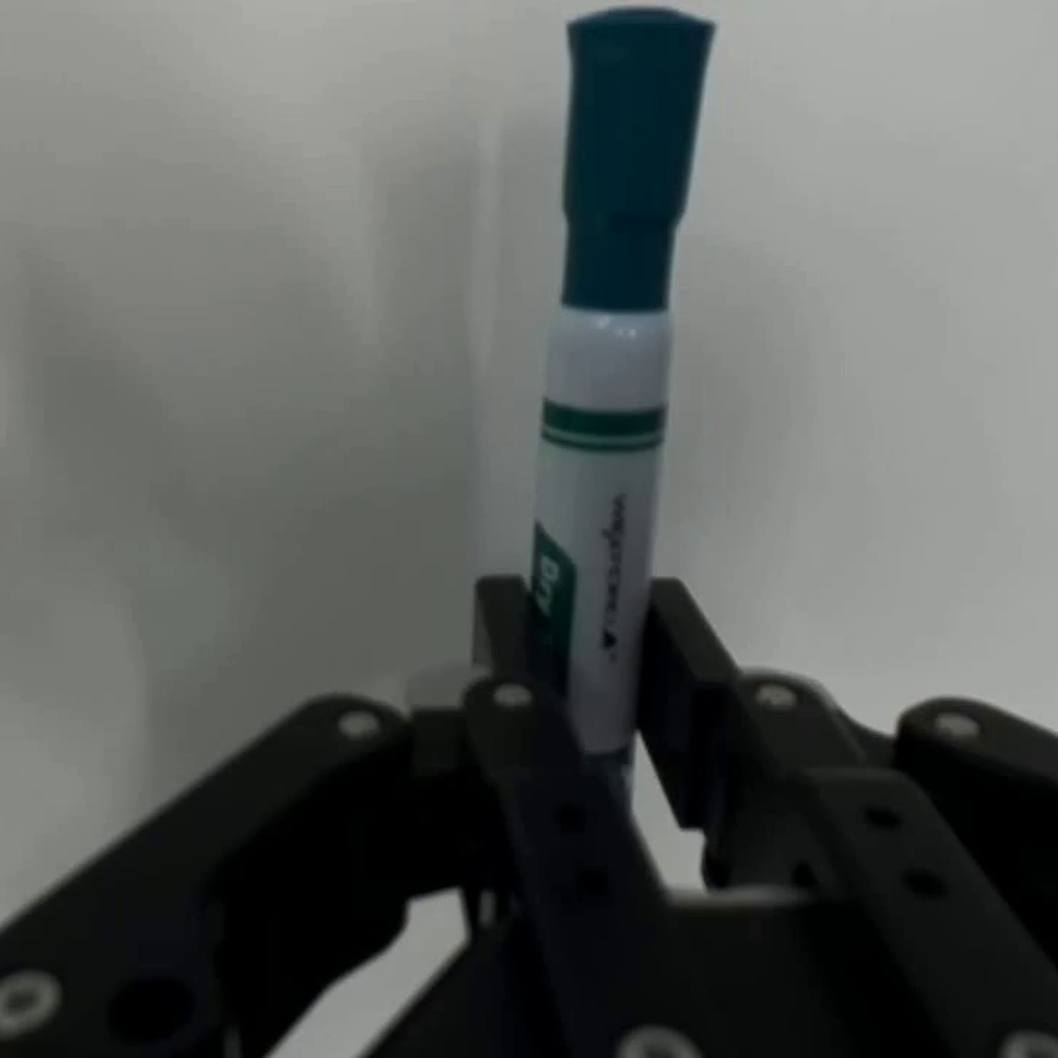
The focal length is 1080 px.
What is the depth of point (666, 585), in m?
0.16
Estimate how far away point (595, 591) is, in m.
0.15
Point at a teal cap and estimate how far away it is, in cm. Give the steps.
Location: (638, 46)
Edge pixels: (568, 158), (690, 161)
Apparent size = √((690 - 568)² + (161 - 158)²) = 122 px
Physical size ≈ 1.5 cm
Distance = focal length × physical size / apparent size = 1080 × 1.5 / 122 = 13.3 cm
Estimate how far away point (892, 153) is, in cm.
18.7
